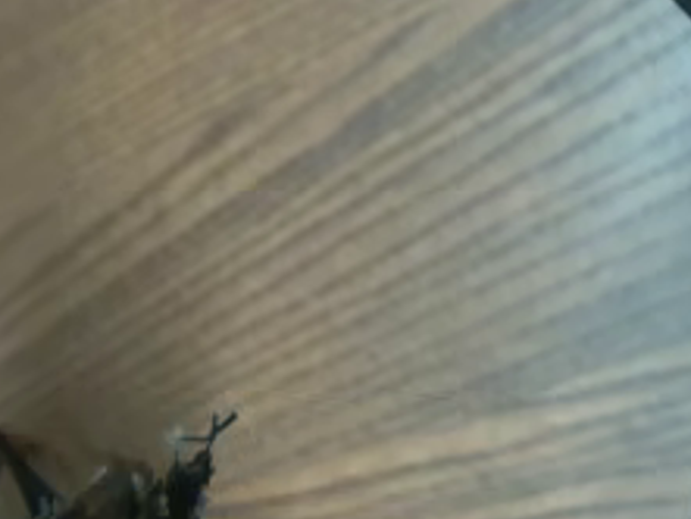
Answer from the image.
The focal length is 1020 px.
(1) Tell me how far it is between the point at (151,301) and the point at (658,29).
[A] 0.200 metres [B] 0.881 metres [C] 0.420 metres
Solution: [A] 0.200 metres
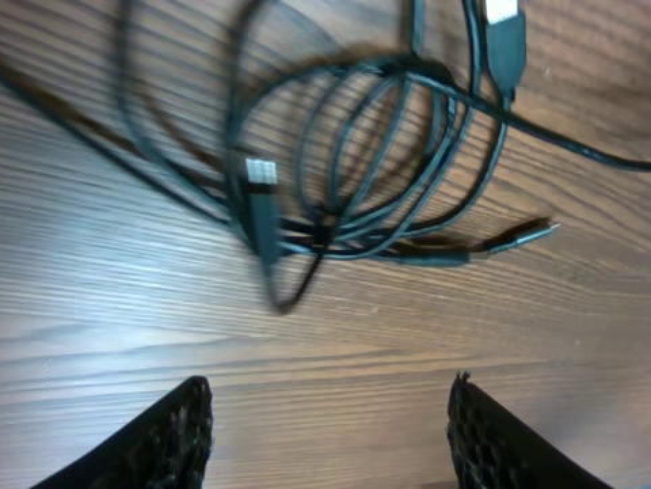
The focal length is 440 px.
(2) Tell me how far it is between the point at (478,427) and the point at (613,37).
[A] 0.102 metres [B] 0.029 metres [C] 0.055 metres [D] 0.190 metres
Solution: [D] 0.190 metres
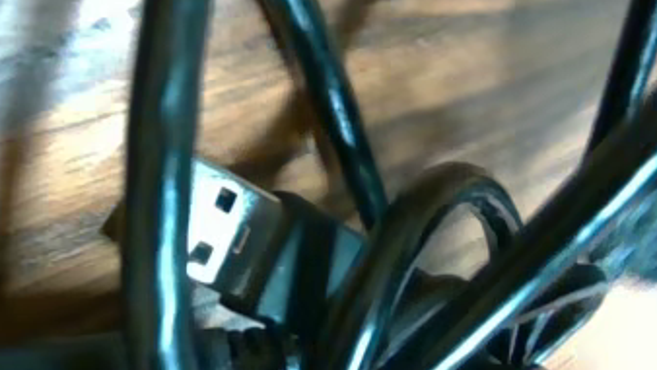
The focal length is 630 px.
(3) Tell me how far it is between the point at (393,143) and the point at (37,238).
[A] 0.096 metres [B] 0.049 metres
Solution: [B] 0.049 metres
